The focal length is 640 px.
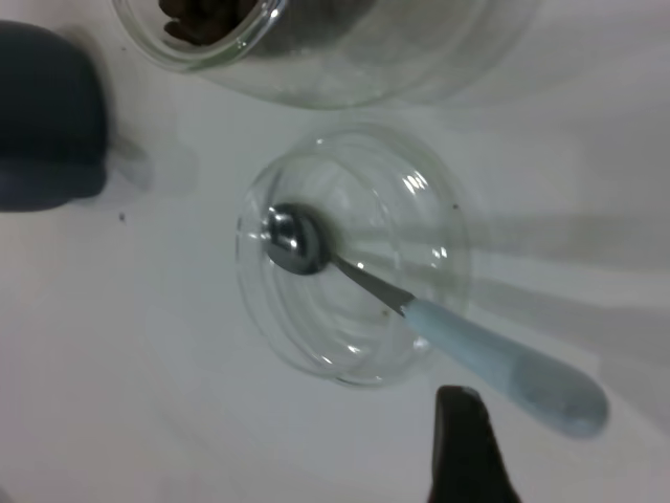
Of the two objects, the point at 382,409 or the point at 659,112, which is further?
the point at 382,409

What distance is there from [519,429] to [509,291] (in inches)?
1.63

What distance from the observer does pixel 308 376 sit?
251 mm

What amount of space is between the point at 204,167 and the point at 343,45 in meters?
0.091

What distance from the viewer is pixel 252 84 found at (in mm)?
250

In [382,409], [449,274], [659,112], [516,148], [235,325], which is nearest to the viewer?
[659,112]

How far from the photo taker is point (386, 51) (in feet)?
0.674

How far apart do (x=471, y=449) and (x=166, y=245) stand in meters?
0.233

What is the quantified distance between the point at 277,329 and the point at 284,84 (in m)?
0.096

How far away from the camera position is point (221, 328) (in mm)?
285

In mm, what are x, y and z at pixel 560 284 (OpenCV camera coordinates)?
(64, 8, 177)

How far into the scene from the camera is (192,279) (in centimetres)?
29.6

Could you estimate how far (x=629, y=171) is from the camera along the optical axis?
0.161 m

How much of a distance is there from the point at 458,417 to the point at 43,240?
0.351 metres

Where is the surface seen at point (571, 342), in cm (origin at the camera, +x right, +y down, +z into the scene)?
(6.7, 2.3, 17.7)

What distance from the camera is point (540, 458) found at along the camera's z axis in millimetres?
187

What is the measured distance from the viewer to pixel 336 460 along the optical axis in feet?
0.808

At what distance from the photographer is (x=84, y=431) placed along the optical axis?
393mm

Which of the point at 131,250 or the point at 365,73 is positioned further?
the point at 131,250

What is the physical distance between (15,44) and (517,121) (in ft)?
0.768

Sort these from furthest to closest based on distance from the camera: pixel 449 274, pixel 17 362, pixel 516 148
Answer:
pixel 17 362
pixel 449 274
pixel 516 148

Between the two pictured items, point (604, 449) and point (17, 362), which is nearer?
point (604, 449)

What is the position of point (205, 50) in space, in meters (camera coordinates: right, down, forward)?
(-0.030, -0.050, 0.154)
